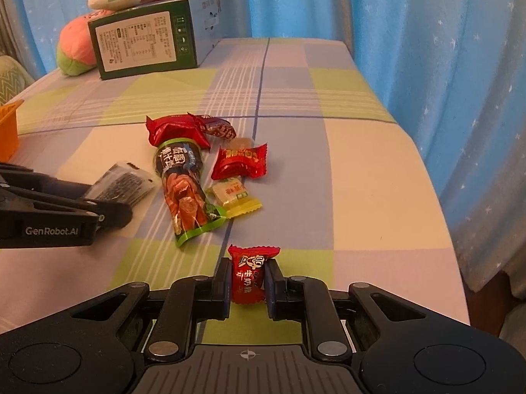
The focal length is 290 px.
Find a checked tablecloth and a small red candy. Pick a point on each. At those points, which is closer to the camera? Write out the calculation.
Checked tablecloth: at (325, 169), depth: about 24.9 cm
Small red candy: at (248, 273), depth: about 13.2 cm
Depths: 13.2 < 24.9
Answer: small red candy
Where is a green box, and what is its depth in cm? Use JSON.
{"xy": [144, 42], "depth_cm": 43.0}
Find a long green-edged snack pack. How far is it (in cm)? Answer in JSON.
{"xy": [183, 185], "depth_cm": 21.0}
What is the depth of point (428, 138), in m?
0.66
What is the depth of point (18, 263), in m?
0.19
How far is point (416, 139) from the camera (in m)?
0.68
